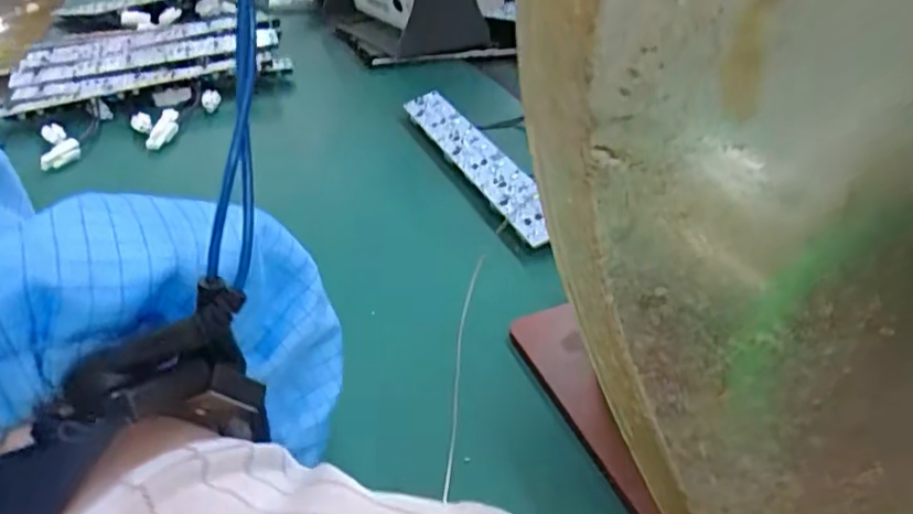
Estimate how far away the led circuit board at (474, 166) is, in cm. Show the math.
Opposite edges: (418, 96), (548, 240)
Actual span ≈ 10.8 cm
Apparent span = √((548 − 418)² + (240 − 96)²) = 194 px
Focal length ≈ 670 px
Distance from the camera = focal length × actual span / apparent span = 670 × 10.8 / 194 = 37.3 cm
